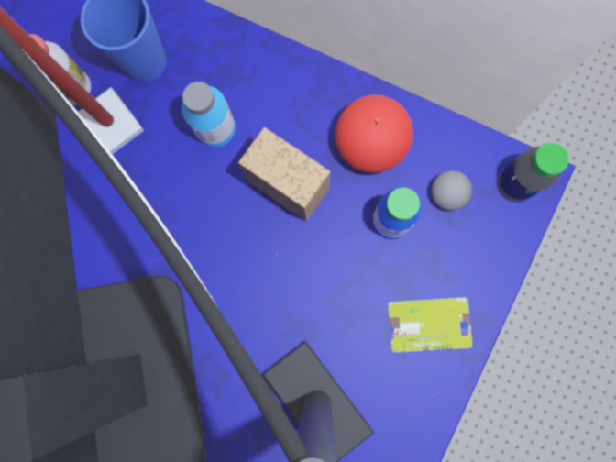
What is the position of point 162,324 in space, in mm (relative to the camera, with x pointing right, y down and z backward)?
(-160, 103, -678)

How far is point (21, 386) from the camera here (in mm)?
406

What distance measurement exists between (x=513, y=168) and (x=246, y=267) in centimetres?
30.3

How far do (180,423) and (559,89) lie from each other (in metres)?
1.414

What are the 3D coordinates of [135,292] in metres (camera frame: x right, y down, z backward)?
(-0.193, 0.069, -0.684)

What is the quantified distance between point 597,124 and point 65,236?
1.482 meters

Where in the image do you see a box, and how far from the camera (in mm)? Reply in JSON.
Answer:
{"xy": [285, 174], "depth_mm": 618}

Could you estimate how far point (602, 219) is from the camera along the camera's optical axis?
1620 millimetres

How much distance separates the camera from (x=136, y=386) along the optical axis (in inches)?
25.18

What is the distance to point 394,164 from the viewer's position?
66.2 cm

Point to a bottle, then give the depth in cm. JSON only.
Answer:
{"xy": [207, 115], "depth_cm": 63.1}

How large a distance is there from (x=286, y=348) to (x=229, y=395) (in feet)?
0.263

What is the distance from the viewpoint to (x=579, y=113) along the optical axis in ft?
5.449

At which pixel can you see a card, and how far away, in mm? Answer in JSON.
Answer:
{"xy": [430, 324], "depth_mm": 681}

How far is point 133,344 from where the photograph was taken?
67.6 cm

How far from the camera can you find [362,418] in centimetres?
65.6

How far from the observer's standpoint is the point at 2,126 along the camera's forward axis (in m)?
0.499
